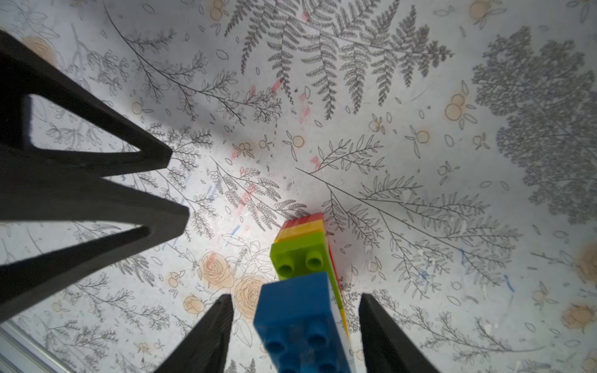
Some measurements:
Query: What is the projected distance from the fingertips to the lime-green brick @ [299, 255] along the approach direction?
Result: around 2.4 centimetres
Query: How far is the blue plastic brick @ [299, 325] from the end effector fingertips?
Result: around 1.6 centimetres
